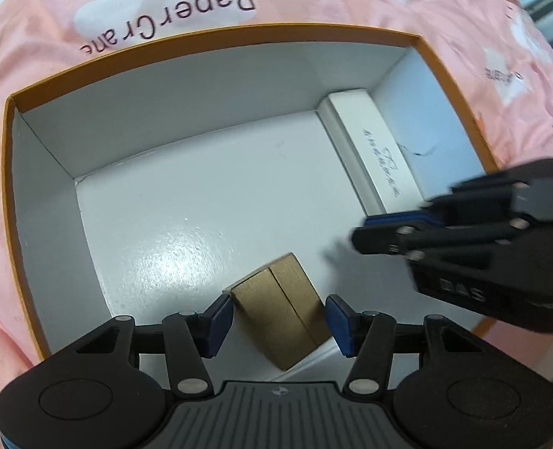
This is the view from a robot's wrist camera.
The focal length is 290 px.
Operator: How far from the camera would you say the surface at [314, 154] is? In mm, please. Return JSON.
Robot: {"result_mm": 261}
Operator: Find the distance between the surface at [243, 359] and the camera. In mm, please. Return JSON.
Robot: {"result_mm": 204}
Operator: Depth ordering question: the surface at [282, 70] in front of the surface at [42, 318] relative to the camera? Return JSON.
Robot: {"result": false}
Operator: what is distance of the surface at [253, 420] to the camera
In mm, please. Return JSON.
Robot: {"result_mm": 49}
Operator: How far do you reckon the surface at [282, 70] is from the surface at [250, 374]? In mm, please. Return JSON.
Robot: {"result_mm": 228}
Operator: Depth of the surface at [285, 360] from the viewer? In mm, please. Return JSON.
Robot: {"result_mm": 143}
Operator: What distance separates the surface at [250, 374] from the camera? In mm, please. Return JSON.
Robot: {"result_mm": 203}
